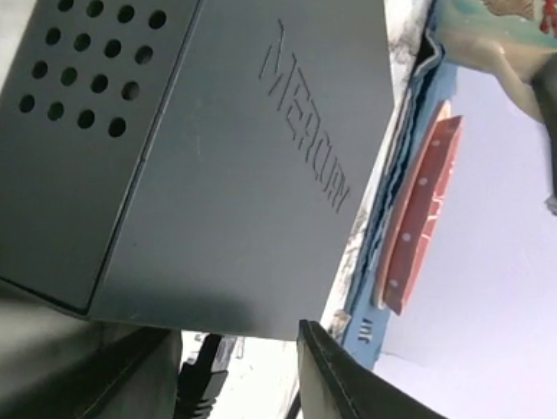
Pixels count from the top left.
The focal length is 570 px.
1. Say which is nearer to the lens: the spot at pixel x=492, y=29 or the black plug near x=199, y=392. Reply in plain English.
The black plug near x=199, y=392 is closest.
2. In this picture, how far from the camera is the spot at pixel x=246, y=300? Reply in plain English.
Roughly 11.8 cm from the viewpoint.
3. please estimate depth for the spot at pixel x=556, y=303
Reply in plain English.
That's 69.3 cm.
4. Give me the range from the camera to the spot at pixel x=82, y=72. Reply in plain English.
It's 7.3 cm away.
